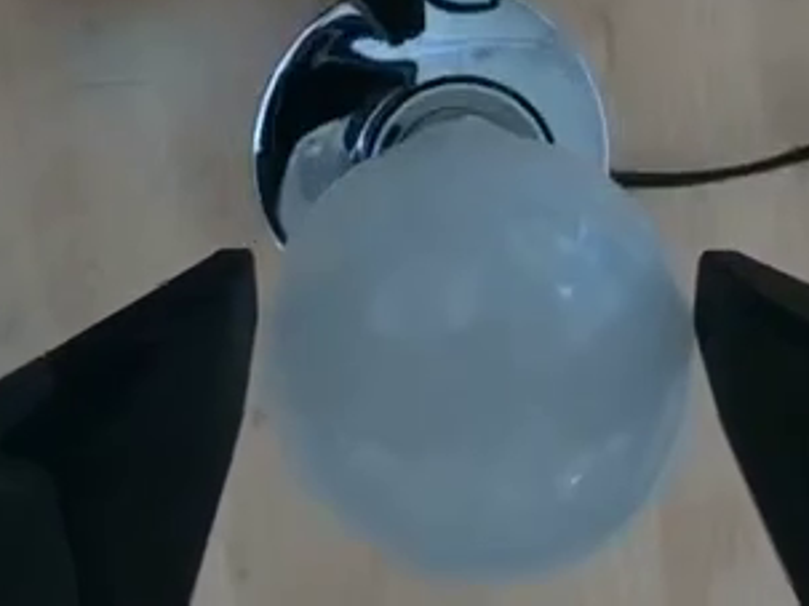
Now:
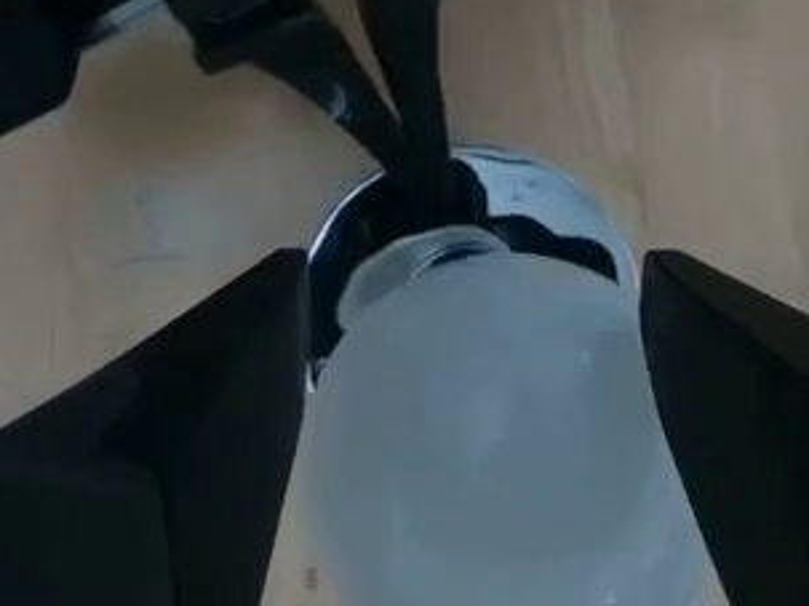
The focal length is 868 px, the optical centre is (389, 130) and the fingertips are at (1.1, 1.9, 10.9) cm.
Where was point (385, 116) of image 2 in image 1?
out of view
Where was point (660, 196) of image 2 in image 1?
[628, 35]
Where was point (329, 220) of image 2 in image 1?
[292, 49]
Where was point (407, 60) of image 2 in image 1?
out of view
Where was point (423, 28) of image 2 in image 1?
out of view
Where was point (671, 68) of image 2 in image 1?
out of view
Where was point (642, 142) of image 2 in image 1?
out of view
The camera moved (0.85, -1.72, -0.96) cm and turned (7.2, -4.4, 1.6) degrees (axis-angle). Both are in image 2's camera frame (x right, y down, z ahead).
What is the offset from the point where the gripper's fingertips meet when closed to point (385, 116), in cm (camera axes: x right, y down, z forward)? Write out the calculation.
In image 1: out of view, so can't triangulate
Estimated depth ≈ 22.2 cm
Right of the camera = (x - centre x) · depth / focal length = (385 - 389) · 22.2 / 868 = -0.1 cm
Down from the camera = (y - centre y) · depth / focal length = (116 - 130) · 22.2 / 868 = -0.4 cm
Offset = (right, down, depth) - fingertips = (-0.1, -0.4, 22.2) - (1.1, 1.9, 10.9) = (-1.2, -2.3, 11.3) cm
Is that point where the fingertips would close? no
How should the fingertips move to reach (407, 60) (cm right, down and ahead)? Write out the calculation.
In image 1: out of view, so can't triangulate
Estimated depth ≈ 21.3 cm
Right of the camera = (x - centre x) · depth / focal length = (407 - 389) · 21.3 / 868 = 0.4 cm
Down from the camera = (y - centre y) · depth / focal length = (60 - 130) · 21.3 / 868 = -1.7 cm
Offset = (right, down, depth) - fingertips = (0.4, -1.7, 21.3) - (1.1, 1.9, 10.9) = (-0.7, -3.6, 10.4) cm
Is that point where the fingertips would close? no
